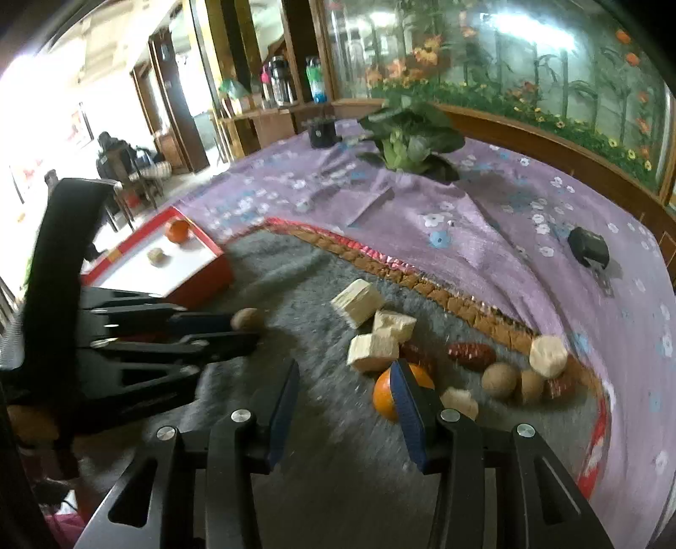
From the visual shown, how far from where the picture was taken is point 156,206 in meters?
2.514

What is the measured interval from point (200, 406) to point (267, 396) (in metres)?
0.108

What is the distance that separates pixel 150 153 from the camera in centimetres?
268.5

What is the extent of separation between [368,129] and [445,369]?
13.63 inches

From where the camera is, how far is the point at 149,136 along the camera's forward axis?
2910mm

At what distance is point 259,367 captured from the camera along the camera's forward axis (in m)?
0.174

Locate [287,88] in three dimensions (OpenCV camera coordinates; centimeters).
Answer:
(-36.0, -144.0, 131.5)

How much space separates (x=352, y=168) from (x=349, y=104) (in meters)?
1.145

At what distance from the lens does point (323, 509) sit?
11.0cm

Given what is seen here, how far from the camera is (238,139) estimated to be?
177.9 cm

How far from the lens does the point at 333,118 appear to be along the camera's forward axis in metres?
0.445

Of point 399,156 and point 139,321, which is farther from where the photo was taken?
point 399,156

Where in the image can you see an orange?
[386, 395]

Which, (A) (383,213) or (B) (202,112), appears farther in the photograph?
(B) (202,112)

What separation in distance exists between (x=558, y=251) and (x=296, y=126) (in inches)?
61.13

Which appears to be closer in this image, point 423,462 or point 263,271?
point 423,462

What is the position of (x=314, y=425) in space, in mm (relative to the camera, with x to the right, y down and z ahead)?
(-16, 76, 144)

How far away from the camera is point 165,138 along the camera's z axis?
9.200 ft
